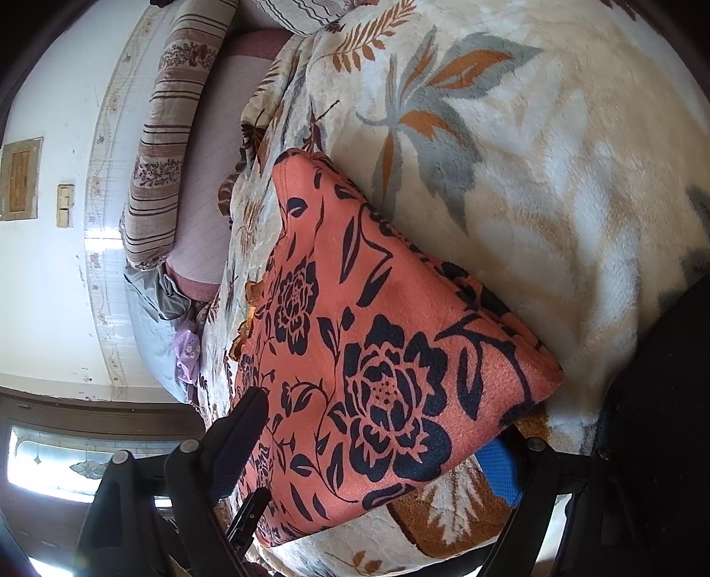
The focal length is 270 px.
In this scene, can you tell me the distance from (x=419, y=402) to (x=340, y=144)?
0.696 ft

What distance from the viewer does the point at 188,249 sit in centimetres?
62.2

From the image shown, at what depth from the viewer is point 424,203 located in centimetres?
12.4

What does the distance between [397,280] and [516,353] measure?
0.167 feet

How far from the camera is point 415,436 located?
0.089m

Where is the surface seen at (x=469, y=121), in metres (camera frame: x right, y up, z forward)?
(0.051, 0.088, 0.096)

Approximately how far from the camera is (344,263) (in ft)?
0.428

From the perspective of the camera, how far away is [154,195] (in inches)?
17.54

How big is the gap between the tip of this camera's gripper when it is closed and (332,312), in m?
0.044

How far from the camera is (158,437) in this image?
100.0 centimetres

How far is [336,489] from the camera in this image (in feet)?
0.413

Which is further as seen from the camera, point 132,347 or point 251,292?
point 132,347

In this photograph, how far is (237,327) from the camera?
0.462m

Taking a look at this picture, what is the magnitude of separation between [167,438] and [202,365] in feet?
2.328

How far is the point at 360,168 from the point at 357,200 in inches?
2.54

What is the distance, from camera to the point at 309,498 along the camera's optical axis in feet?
0.494

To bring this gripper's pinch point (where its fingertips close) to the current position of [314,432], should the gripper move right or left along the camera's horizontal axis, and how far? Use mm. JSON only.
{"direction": "left", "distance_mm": 28}

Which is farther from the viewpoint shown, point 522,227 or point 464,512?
point 464,512

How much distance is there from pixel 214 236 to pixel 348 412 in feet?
2.177

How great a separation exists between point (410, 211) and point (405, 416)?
0.323ft

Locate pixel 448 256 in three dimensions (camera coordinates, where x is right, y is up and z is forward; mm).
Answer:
(39, 25, 114)

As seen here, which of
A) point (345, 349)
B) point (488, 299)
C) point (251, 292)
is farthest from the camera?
point (251, 292)

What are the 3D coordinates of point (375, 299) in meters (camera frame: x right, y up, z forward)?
(0.006, 0.005, 0.110)

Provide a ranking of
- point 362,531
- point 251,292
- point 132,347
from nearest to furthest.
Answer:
1. point 362,531
2. point 251,292
3. point 132,347

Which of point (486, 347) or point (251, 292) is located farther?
point (251, 292)

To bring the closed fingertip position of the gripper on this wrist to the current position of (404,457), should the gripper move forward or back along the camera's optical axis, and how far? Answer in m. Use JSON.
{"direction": "back", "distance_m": 0.037}

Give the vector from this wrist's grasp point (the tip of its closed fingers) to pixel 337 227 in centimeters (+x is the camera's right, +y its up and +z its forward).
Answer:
(-1.3, 8.1, 0.8)
